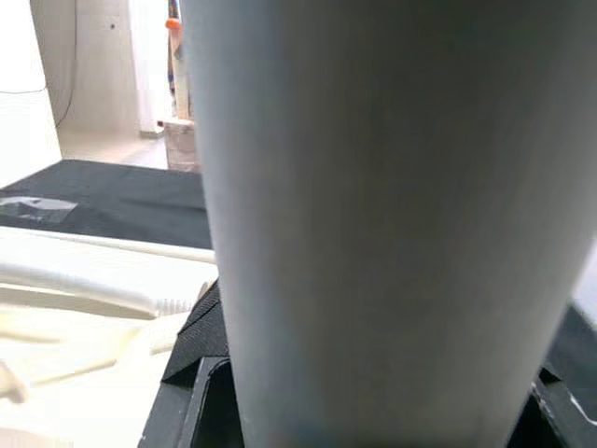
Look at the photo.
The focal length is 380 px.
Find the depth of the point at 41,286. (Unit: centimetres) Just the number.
31.8
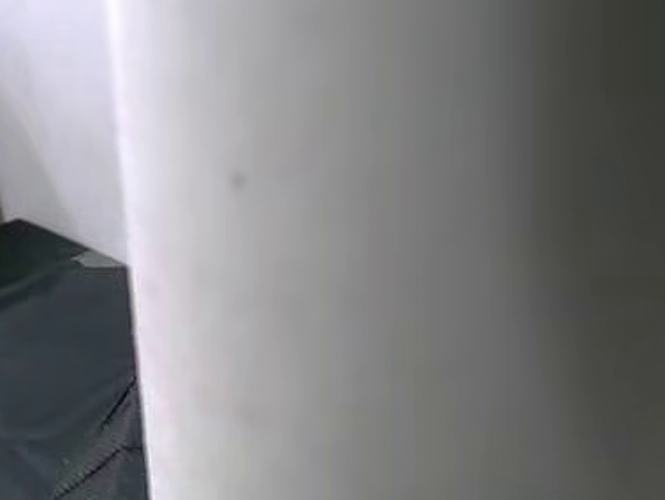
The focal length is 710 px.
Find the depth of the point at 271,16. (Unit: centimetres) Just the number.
4.1
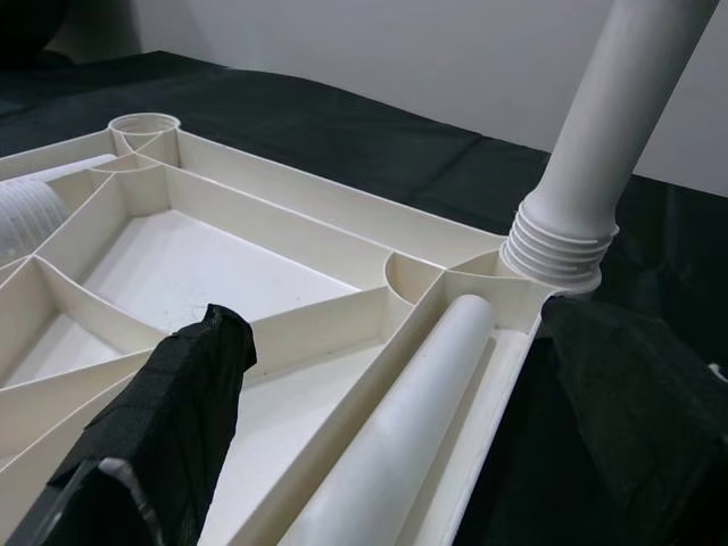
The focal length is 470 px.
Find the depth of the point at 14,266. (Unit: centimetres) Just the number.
22.3
